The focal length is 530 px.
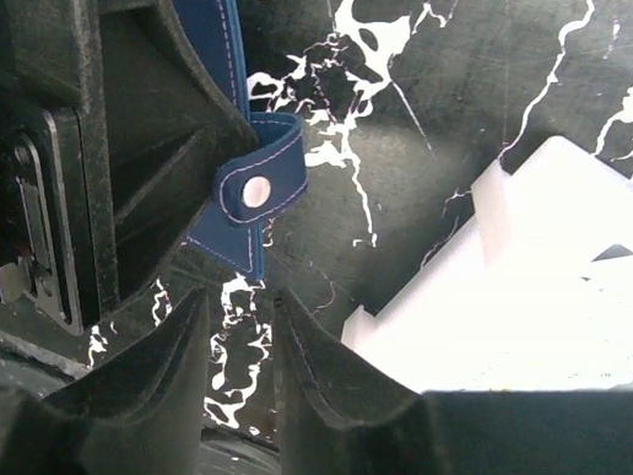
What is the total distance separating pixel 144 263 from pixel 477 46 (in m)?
0.141

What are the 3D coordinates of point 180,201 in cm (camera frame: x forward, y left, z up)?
(14.2, 3.7, 1.0)

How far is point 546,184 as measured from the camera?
0.184 meters

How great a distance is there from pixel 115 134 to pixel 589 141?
0.171 m

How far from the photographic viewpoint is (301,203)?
238 millimetres

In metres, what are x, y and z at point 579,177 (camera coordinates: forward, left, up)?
(0.177, -0.081, 0.019)

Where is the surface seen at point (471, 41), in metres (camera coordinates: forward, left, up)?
(0.194, -0.054, 0.069)

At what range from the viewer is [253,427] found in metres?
0.323

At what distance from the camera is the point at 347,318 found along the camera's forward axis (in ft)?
0.874

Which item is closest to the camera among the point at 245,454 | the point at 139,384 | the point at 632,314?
the point at 139,384

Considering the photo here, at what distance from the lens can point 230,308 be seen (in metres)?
0.278

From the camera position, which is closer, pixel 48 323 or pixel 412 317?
pixel 412 317

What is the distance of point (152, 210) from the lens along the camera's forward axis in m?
0.132

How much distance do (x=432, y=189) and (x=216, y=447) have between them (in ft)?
0.747

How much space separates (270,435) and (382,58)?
0.753ft

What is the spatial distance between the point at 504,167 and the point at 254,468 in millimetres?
249

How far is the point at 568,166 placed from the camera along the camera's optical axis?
0.185 meters

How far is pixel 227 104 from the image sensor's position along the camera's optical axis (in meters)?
0.140

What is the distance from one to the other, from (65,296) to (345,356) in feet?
0.186

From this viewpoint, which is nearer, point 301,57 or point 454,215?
point 301,57

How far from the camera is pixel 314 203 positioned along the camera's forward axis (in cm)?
23.7

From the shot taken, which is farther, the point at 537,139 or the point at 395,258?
the point at 395,258

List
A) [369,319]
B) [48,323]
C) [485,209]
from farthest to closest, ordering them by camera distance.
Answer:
[48,323] → [369,319] → [485,209]
